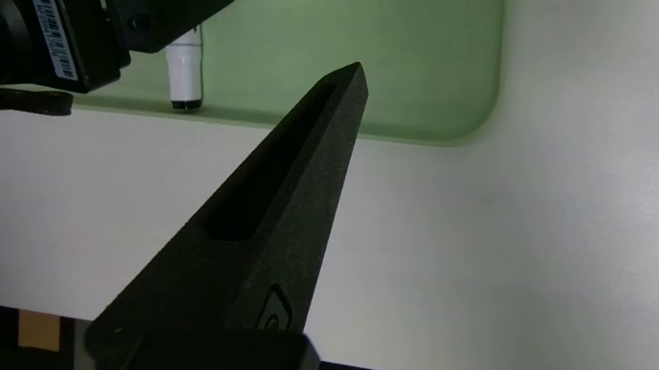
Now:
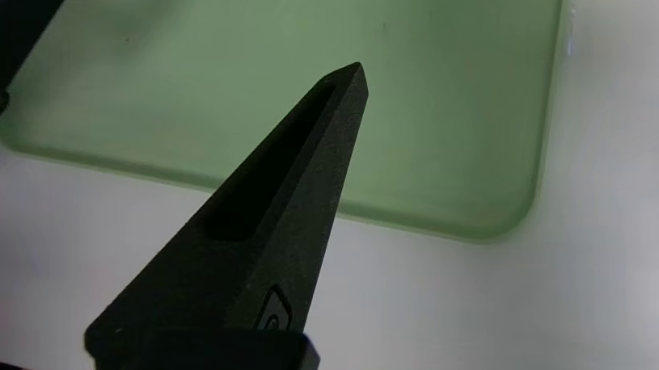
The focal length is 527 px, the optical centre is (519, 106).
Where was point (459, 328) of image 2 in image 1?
[434, 233]
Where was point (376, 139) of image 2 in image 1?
[329, 47]
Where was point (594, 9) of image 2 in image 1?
out of view
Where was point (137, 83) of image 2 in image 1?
hidden
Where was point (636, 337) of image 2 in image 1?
[612, 227]
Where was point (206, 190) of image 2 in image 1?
[158, 116]
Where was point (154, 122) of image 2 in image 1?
hidden
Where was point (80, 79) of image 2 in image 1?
hidden
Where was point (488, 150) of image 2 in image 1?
[448, 50]
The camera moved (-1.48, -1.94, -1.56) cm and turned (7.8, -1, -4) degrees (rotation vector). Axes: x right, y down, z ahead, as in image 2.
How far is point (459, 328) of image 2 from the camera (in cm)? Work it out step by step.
In image 1: (434, 233)
Lens distortion: small
With the camera's turn undone = (434, 233) rotated by (-7.8, 1, 4) degrees = (428, 305)
Parallax in x = 428 - 459 = -31 px
Pixels from centre = 428 - 519 = -91 px
Depth = (focal length * move right - pixels from centre * move ahead) / parallax = (527 * (-1.48) - (-91) * (-1.56)) / (-31) = (-779.96 - 141.96) / (-31) = -921.92 / (-31) = 29.7 cm
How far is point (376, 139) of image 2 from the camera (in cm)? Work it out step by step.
In image 1: (329, 47)
Lens distortion: small
With the camera's turn undone = (329, 47) rotated by (-7.8, 1, 4) degrees = (343, 106)
Parallax in x = 343 - 376 = -33 px
Pixels from centre = 343 - 519 = -176 px
Depth = (focal length * move right - pixels from centre * move ahead) / parallax = (527 * (-1.48) - (-176) * (-1.56)) / (-33) = (-779.96 - 274.56) / (-33) = -1054.52 / (-33) = 32.0 cm
